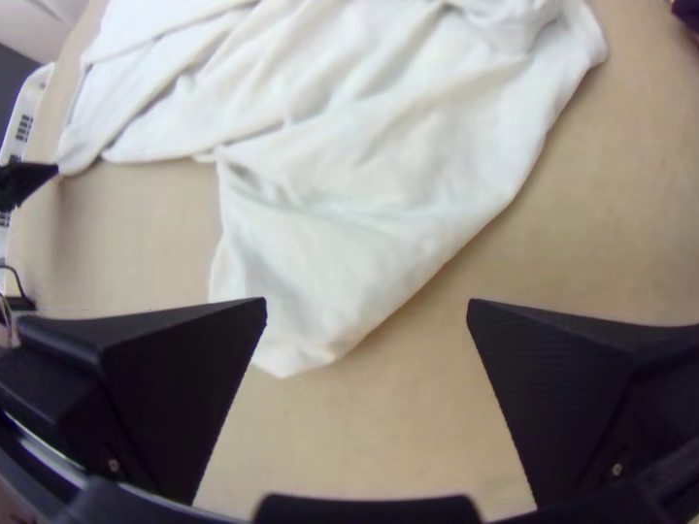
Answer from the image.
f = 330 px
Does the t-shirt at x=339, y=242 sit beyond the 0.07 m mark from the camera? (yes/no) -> Yes
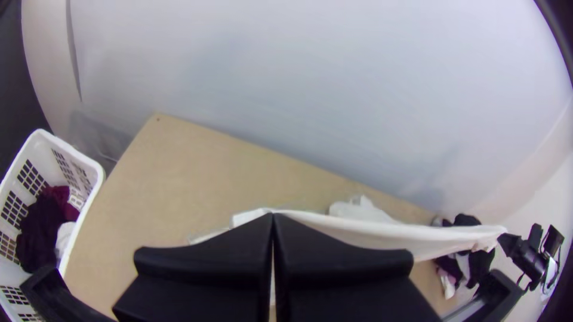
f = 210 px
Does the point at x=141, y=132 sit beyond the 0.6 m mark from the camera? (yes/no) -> No
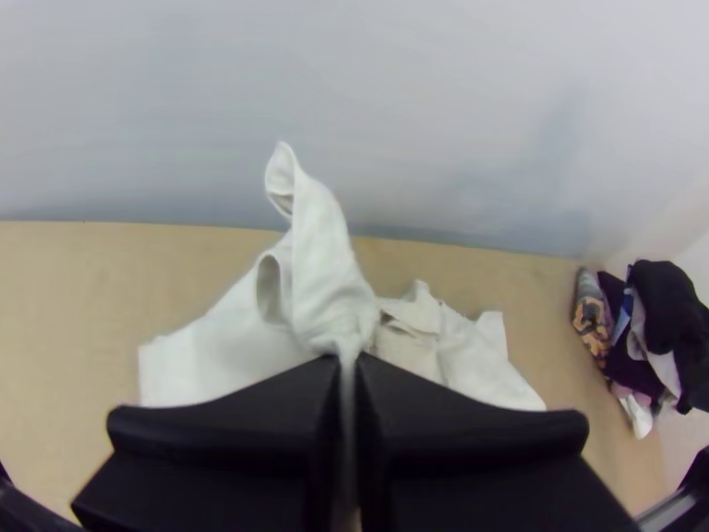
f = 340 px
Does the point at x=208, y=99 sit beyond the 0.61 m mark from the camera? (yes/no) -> No
